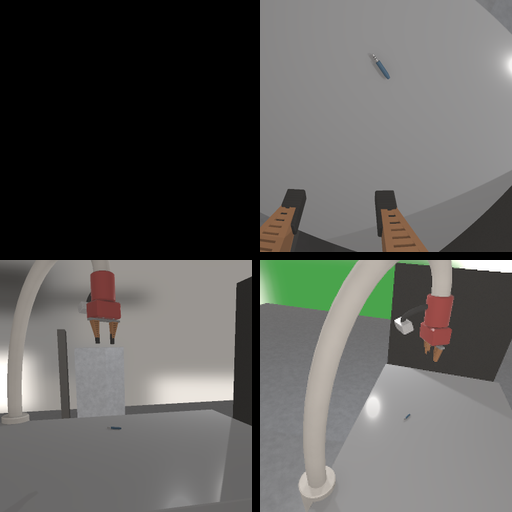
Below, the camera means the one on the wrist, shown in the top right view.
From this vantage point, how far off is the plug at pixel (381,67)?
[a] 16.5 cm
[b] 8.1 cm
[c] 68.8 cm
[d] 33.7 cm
d
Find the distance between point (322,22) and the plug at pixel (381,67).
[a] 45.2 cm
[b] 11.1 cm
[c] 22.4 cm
b
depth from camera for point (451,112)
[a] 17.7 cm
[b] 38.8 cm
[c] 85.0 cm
b
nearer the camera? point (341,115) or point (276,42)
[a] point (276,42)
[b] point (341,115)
a
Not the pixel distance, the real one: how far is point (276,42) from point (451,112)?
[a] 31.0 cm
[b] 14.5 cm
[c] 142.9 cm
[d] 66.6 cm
a
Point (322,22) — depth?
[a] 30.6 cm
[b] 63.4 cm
a
